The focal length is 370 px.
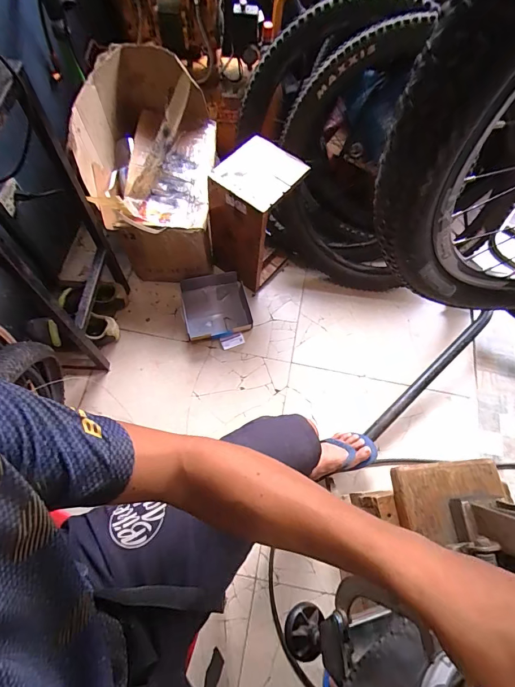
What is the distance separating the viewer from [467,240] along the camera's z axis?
3.742ft

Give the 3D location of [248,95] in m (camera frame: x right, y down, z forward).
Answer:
(-0.027, -0.709, 1.049)

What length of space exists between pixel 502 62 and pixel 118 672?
594mm

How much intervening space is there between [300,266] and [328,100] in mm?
497

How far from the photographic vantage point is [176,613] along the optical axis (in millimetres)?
439

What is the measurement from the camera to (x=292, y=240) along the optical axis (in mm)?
1277

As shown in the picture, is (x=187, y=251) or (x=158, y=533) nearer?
(x=158, y=533)

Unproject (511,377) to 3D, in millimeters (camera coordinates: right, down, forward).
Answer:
(809, 107, 1167)

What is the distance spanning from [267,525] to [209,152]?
1.155 m

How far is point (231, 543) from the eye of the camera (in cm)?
50.1

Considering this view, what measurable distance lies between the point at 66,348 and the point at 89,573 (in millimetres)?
775

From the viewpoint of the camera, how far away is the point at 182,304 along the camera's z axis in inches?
48.20

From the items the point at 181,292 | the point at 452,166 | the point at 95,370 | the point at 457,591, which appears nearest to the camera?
the point at 457,591

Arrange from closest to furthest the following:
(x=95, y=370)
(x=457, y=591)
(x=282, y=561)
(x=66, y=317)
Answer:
(x=457, y=591) → (x=66, y=317) → (x=282, y=561) → (x=95, y=370)

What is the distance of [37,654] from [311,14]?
126.1cm

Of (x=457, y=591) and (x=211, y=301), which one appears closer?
(x=457, y=591)

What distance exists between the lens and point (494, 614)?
21.1 centimetres

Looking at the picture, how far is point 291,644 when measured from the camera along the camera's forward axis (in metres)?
0.430

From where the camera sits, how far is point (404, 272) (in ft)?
1.416

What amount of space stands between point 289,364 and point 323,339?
150mm

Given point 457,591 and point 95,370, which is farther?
point 95,370

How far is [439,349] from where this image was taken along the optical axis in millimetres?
1226

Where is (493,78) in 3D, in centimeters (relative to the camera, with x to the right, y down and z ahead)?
(13.7, -15.3, 21.2)
